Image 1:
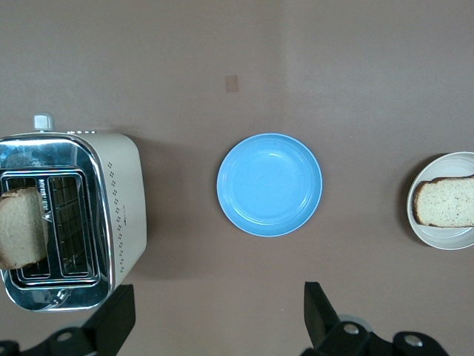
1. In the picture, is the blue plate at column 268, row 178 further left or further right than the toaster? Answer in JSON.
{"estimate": "right"}
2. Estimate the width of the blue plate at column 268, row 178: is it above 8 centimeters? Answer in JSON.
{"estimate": true}
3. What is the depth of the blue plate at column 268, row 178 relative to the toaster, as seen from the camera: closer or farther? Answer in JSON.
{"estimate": "farther"}
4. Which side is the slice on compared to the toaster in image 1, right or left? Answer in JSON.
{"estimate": "right"}
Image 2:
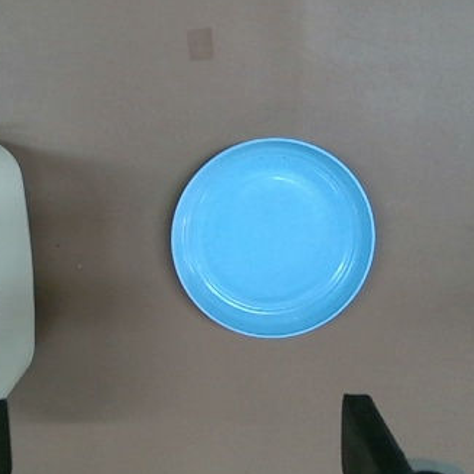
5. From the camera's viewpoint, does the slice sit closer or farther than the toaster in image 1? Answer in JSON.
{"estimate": "farther"}
